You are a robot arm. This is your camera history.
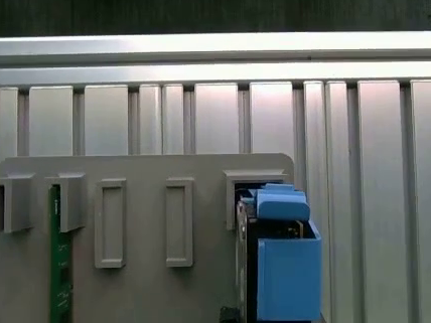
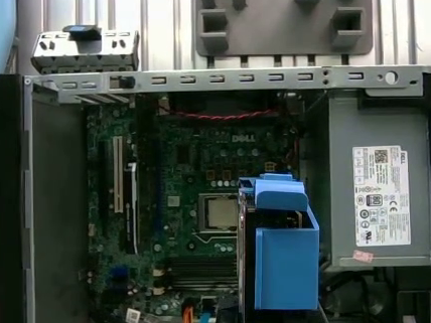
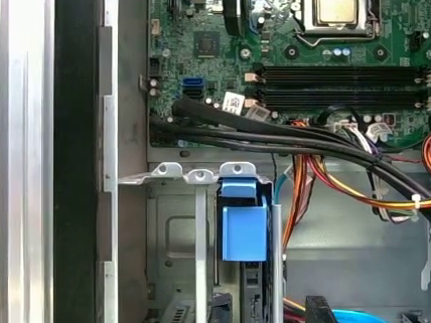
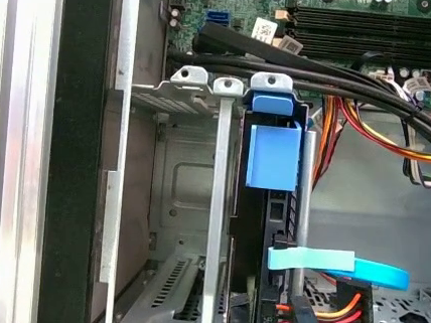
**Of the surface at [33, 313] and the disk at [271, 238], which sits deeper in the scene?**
the surface at [33, 313]

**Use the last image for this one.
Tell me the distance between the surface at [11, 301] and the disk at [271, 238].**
approx. 10.8 in

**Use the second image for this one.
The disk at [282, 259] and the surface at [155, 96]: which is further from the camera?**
the surface at [155, 96]

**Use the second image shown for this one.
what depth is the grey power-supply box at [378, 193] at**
approx. 11.8 in

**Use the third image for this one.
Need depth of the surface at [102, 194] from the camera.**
approx. 7.3 in

